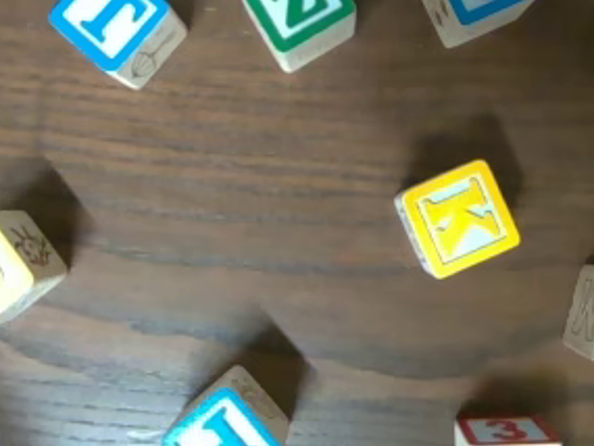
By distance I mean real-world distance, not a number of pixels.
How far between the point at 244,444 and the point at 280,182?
9.1 cm

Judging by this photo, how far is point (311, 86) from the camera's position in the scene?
0.248 meters

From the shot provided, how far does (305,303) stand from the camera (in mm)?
250

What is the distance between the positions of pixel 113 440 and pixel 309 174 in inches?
4.78

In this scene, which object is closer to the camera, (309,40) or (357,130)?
(309,40)

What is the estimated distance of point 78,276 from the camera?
0.254m

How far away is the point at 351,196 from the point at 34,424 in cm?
14.4

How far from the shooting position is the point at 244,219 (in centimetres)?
25.0

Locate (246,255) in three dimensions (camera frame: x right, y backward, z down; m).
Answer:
(-0.018, -0.250, 0.012)

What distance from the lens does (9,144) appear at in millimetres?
255

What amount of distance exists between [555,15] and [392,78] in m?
0.065

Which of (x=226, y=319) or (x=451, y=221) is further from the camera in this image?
(x=226, y=319)

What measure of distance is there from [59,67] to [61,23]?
0.034 meters

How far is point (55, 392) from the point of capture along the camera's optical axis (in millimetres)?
255

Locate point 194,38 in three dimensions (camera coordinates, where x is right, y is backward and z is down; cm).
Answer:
(-3.8, -25.0, -6.9)

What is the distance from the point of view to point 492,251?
215 mm

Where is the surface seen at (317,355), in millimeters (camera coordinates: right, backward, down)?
(8, -250, 48)

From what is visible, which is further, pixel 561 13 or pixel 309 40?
pixel 561 13

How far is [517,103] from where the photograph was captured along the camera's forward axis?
9.63 inches

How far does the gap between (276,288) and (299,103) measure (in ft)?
0.225

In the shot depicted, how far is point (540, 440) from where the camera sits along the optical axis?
219 millimetres
